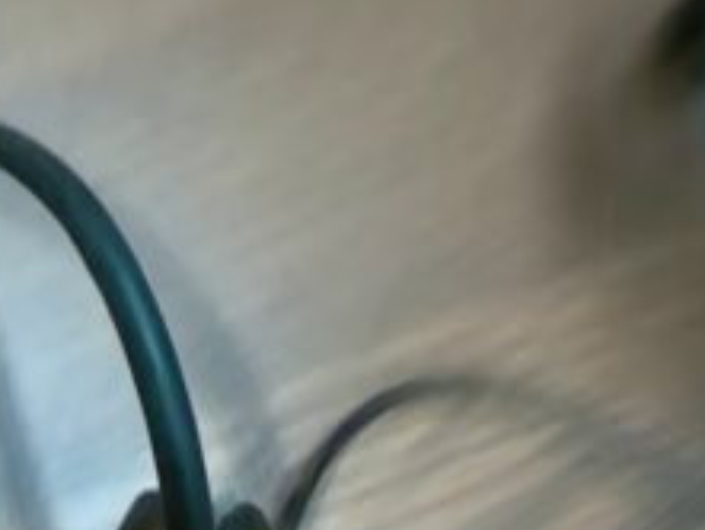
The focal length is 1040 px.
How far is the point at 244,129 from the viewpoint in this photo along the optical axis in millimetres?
326

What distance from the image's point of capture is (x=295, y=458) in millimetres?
296

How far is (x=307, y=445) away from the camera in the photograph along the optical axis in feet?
0.982

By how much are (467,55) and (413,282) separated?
9.3 cm

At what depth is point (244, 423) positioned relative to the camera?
0.294m

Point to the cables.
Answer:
(138, 317)

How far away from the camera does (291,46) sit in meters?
0.345

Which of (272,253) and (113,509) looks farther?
(272,253)

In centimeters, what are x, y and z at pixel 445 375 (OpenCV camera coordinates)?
(2.7, 3.3, 32.4)

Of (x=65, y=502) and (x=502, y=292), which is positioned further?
(x=502, y=292)

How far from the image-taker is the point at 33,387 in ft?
0.898

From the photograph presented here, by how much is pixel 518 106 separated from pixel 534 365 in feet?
0.308

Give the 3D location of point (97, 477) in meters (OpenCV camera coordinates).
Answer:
(-0.068, 0.056, 0.273)

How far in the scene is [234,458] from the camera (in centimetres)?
28.9

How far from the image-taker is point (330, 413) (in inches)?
12.02

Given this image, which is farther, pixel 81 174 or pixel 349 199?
pixel 349 199

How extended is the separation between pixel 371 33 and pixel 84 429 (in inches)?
6.68

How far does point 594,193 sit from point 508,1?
7.9 centimetres
